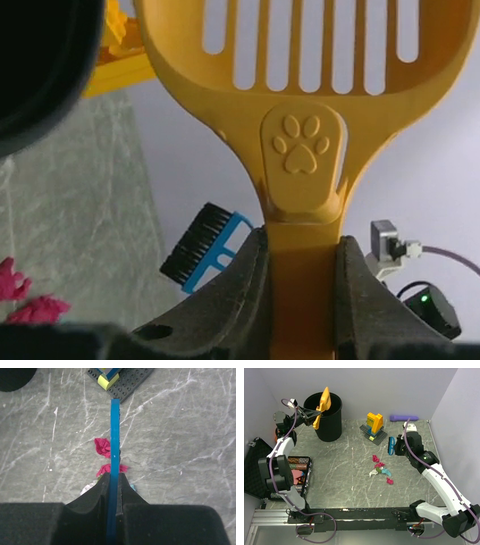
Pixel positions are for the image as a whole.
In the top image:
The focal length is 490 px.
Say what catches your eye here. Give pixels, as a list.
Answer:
- scoop (310,44)

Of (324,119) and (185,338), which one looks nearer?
(185,338)

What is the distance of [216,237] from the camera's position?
1.796 ft

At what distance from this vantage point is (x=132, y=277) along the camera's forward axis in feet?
2.679

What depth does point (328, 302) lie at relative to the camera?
0.090m

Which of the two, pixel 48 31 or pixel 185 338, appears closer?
pixel 185 338

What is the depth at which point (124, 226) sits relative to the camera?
0.826 m

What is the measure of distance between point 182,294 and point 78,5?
2.818 ft

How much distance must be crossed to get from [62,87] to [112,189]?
644mm

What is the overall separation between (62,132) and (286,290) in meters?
0.650

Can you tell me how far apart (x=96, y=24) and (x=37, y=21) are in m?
0.021

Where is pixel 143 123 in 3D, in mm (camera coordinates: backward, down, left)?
(-966, -106, 175)

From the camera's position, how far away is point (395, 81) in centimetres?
14.5

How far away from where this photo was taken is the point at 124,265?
80.3cm

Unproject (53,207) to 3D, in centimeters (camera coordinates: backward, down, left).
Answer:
(-65.2, 3.4, 22.4)

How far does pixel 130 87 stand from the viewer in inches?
37.39

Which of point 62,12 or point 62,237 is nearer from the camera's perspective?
point 62,12

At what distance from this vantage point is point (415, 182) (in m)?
0.898
